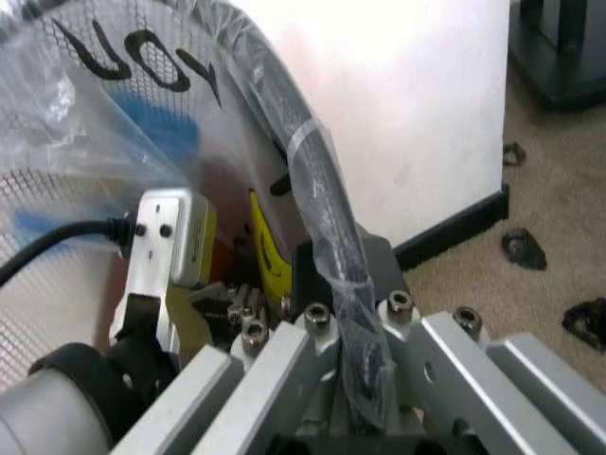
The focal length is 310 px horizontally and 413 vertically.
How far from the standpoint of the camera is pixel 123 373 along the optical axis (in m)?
0.14

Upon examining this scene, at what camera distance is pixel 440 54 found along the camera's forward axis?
41.1cm

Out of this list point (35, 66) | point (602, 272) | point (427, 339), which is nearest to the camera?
point (427, 339)

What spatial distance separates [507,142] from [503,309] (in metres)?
0.33

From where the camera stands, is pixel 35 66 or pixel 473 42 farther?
pixel 473 42

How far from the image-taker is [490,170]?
1.679 feet

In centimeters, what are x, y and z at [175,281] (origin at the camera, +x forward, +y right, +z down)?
(16.9, -6.9, 2.1)

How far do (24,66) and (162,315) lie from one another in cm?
10.2

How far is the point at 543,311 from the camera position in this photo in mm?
447

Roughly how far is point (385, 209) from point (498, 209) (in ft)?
0.71

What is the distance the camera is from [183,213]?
0.17 meters

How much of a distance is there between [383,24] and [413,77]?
7.1 centimetres

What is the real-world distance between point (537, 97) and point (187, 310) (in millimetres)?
777

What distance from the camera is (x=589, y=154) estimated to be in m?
0.57

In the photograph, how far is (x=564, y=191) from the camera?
1.790ft

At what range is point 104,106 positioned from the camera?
0.497 feet

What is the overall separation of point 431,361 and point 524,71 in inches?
32.20

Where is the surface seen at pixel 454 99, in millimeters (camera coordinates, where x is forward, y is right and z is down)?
(443, 226, -144)

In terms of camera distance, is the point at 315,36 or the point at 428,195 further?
the point at 428,195

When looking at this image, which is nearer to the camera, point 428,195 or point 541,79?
point 428,195

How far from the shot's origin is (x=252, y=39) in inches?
4.06

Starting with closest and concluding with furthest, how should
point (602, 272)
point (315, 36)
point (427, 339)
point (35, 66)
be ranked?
point (427, 339) < point (35, 66) < point (315, 36) < point (602, 272)

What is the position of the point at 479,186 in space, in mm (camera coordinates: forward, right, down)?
(522, 309, -57)
